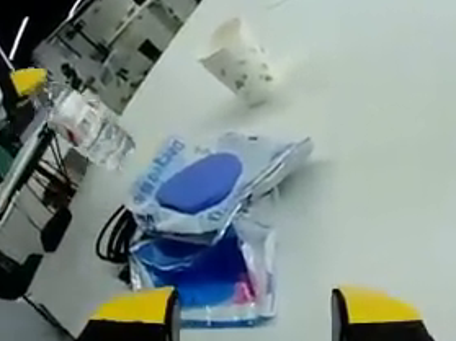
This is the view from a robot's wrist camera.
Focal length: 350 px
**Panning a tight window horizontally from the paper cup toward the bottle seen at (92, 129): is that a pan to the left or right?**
left

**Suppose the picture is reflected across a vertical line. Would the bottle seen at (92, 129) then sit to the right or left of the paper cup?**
right

